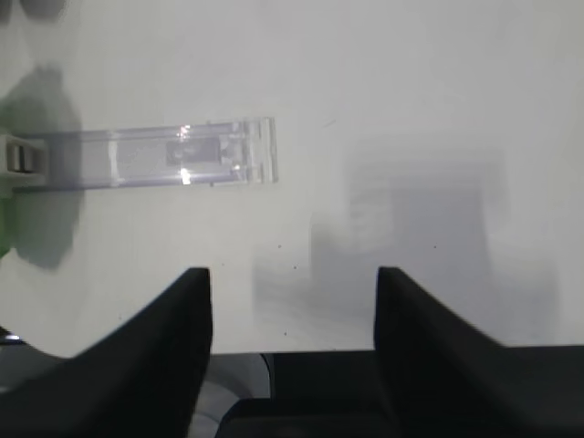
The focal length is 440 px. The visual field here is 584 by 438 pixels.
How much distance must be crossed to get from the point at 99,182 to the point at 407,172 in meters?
0.17

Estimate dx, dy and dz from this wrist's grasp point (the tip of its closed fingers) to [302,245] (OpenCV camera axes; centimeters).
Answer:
(0.5, -0.2, 13.0)

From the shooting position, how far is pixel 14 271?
0.25 m

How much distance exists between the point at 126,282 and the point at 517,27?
26.6 centimetres

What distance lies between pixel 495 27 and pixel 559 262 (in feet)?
0.45

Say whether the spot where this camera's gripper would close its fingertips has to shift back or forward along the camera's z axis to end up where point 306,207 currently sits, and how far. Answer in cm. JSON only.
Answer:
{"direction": "forward", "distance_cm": 13.1}

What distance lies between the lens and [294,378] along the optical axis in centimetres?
25.6

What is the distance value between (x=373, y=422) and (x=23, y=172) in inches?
9.09

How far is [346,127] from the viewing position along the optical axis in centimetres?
25.6

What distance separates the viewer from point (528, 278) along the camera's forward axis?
25.1 cm

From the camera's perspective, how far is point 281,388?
0.26 m

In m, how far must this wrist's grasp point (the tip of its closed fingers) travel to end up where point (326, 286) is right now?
0.13

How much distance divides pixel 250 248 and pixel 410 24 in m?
0.16

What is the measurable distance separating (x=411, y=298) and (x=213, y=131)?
0.18 meters

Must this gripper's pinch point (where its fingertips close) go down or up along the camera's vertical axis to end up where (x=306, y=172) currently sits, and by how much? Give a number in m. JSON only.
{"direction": "up", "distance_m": 0.044}

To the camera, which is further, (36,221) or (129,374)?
(36,221)

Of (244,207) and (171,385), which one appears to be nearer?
(171,385)

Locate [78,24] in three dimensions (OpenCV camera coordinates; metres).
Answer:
(-0.126, -0.105, 0.261)

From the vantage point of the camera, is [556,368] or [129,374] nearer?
[129,374]

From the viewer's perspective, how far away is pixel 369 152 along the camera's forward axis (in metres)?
0.26

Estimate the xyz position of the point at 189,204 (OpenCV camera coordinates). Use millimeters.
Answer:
(-60, 0, 255)

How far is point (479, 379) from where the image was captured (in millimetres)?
68

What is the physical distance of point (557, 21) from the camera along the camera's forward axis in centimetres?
25.7

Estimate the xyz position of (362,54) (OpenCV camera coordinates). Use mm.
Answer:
(39, -87, 258)

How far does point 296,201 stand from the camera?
25.4 cm
